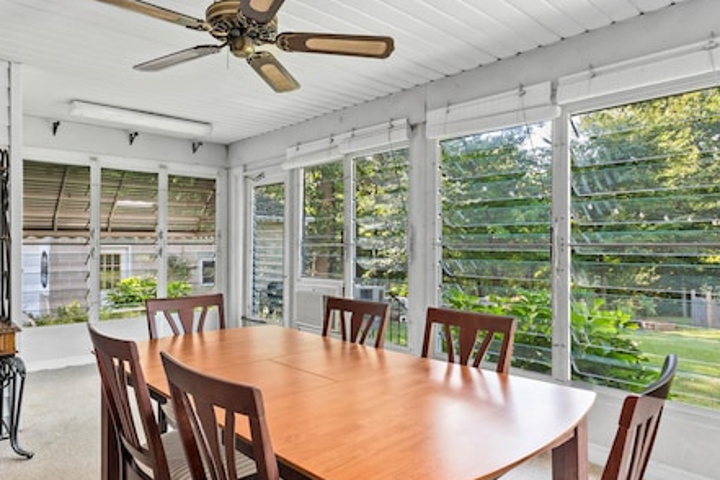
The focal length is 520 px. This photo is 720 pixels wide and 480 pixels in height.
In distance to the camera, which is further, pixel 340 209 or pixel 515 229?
pixel 340 209

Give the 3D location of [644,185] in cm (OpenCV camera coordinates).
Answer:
(158, -31, 292)

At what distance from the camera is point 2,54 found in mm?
3311

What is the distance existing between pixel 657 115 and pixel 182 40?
2.79 meters

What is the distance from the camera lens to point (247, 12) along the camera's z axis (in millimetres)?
1808

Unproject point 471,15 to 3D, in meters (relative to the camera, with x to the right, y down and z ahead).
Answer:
(0.62, -1.25, 2.88)

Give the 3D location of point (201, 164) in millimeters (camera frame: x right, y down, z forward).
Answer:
(-1944, -931, 6242)

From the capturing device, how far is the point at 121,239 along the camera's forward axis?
5.63 m

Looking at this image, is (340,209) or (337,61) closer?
(337,61)

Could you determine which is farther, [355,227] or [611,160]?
[355,227]

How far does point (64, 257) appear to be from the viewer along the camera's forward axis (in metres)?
5.25

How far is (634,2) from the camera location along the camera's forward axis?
2.74 metres

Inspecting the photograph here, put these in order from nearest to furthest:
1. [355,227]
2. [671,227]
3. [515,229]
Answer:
[671,227], [515,229], [355,227]

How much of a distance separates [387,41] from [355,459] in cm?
164

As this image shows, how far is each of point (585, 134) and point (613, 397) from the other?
1.57 metres

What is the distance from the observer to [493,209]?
361 centimetres

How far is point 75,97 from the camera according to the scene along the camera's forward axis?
4323 mm

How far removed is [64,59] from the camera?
3.42 meters

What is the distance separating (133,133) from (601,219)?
15.7 ft

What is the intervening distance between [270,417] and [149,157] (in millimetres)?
5009

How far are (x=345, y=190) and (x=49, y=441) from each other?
9.75ft

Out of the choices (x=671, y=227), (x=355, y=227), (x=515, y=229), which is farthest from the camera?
(x=355, y=227)

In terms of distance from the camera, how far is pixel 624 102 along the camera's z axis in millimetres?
3012
